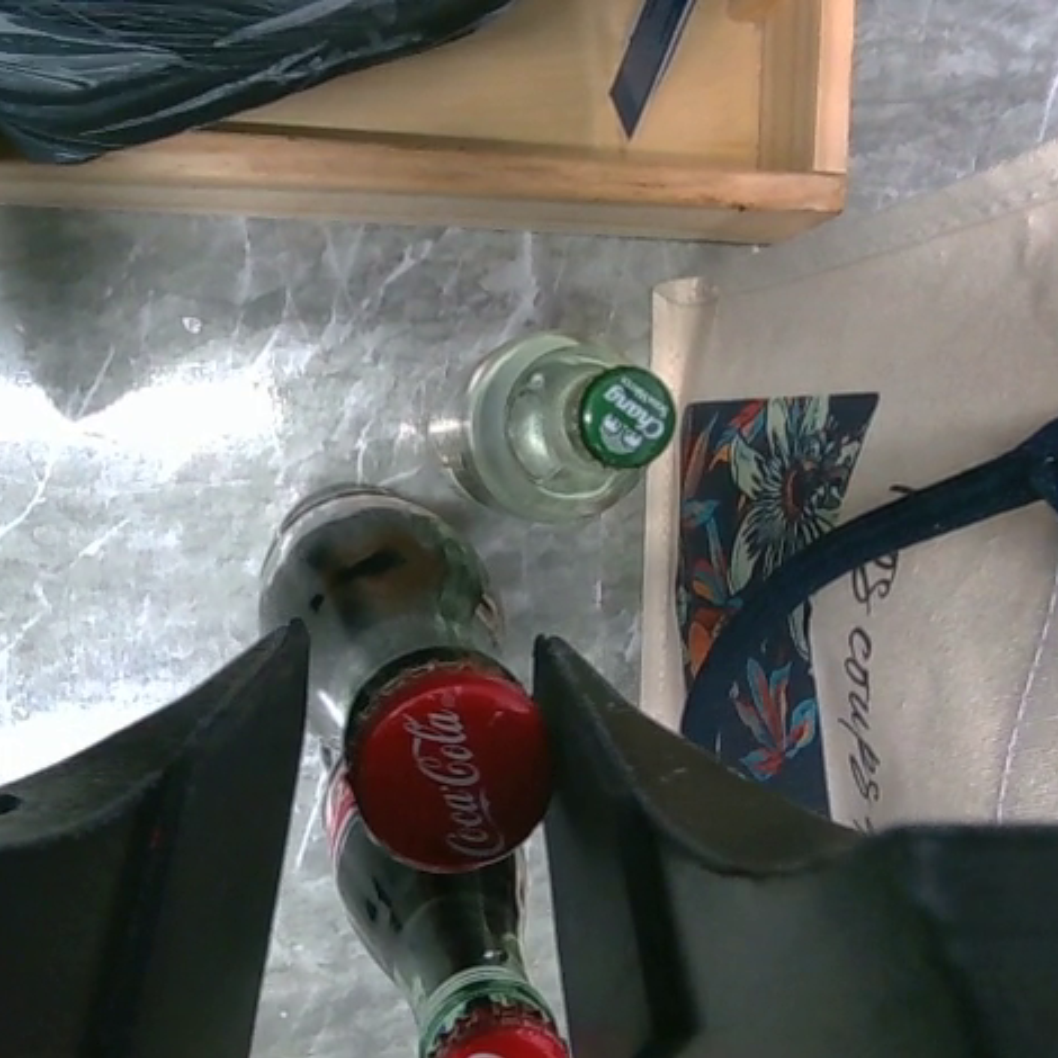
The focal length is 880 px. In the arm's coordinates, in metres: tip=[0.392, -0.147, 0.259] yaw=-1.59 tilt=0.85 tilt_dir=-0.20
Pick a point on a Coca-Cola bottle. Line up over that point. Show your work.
Coca-Cola bottle: at (444, 933)
Where the gripper would land: (418, 650)
Error right in the picture ~ 0.013 m
Error up in the picture ~ -0.070 m
Picture right, in the arm's axes = (cos(yaw), sin(yaw)) = (cos(-1.59), sin(-1.59)) = (-0.019, -1.000)
Picture up, in the arm's axes = (-sin(yaw), cos(yaw)) = (1.000, -0.019)
Move = error right * picture right + error up * picture up = 0.013 * (-0.019, -1.000) + (-0.070) * (1.000, -0.019) = (-0.070, -0.012) m
Goal = tip + move = (0.392, -0.147) + (-0.070, -0.012) = (0.322, -0.159) m
Length of the move = sqrt((-0.070)**2 + (-0.012)**2) = 0.071 m
Lined up before moving (within 0.02 m)? 0.071 >= 0.02, so no
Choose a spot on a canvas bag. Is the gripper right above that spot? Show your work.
Canvas bag: at (870, 359)
Where the gripper would land: (418, 650)
Error right in the picture ~ 0.149 m
Error up in the picture ~ 0.070 m
Picture right, in the arm's axes = (cos(yaw), sin(yaw)) = (cos(-1.59), sin(-1.59)) = (-0.019, -1.000)
Picture up, in the arm's axes = (-sin(yaw), cos(yaw)) = (1.000, -0.019)
Move = error right * picture right + error up * picture up = 0.149 * (-0.019, -1.000) + 0.070 * (1.000, -0.019) = (0.067, -0.150) m
Goal = tip + move = (0.392, -0.147) + (0.067, -0.150) = (0.459, -0.297) m
Length of the move = sqrt(0.067**2 + (-0.150)**2) = 0.164 m
Lined up (within 0.02 m)? 0.164 >= 0.02, so no
